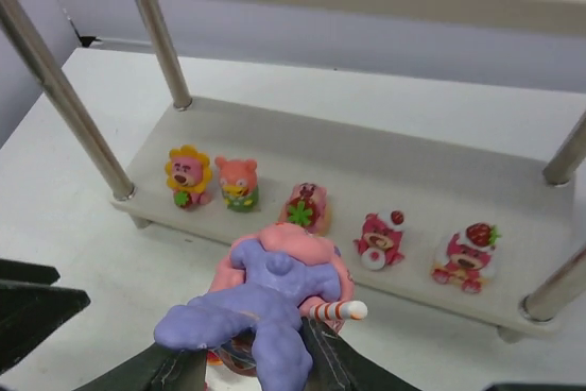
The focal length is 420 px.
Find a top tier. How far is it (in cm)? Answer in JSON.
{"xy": [548, 16], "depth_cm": 16.4}
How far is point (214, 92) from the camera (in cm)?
67.3
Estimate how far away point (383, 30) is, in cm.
59.6
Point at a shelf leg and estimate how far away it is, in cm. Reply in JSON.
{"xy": [59, 87], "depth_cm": 37.4}
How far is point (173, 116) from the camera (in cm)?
56.7
